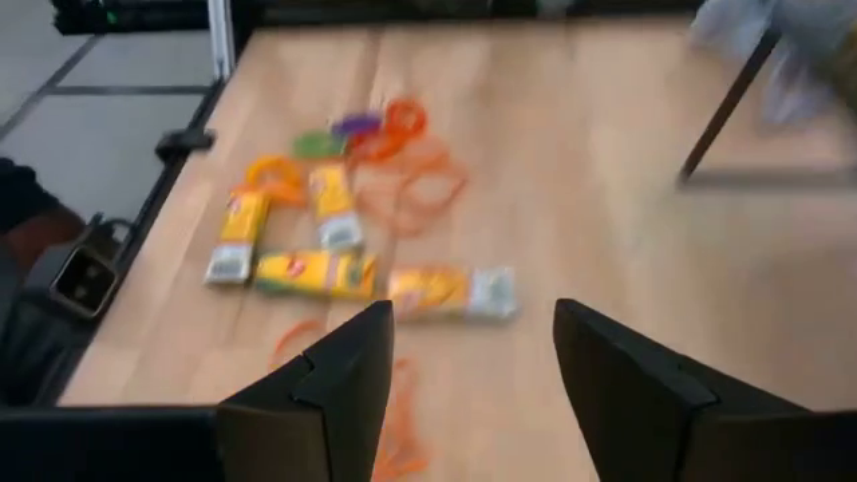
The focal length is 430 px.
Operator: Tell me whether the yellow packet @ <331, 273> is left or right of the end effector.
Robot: left
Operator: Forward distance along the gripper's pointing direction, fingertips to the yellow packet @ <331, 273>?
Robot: about 21.3 cm
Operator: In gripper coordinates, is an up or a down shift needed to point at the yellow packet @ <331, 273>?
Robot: down
